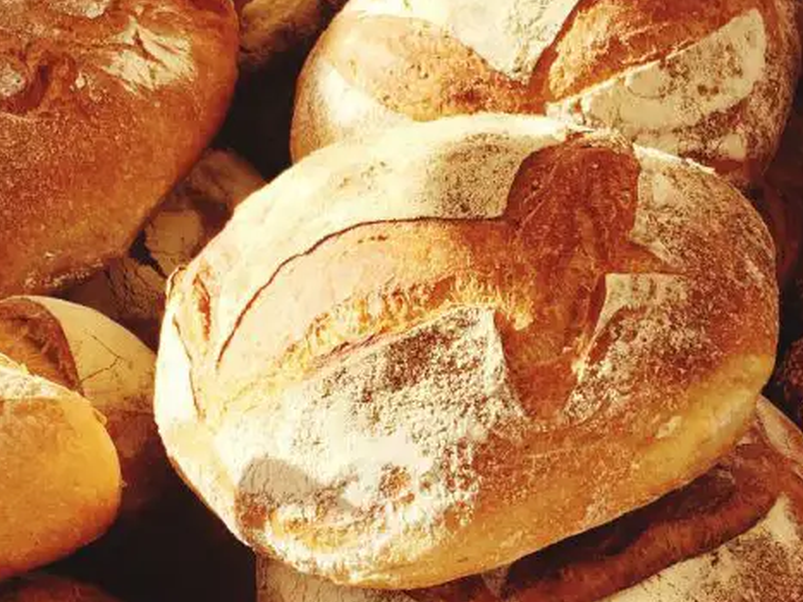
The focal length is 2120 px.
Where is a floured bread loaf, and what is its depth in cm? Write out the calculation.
Location: (461, 346)
Edges: (162, 422), (769, 272)
Size in pixels = √((769 − 162)² + (422 − 272)²) = 625 px
True size ≈ 21.9 cm
Distance from the camera = focal length × true size / size in pixels = 2120 × 21.9 / 625 = 74.3 cm
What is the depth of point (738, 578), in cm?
77.0
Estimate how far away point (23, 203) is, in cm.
92.7
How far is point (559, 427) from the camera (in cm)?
72.1
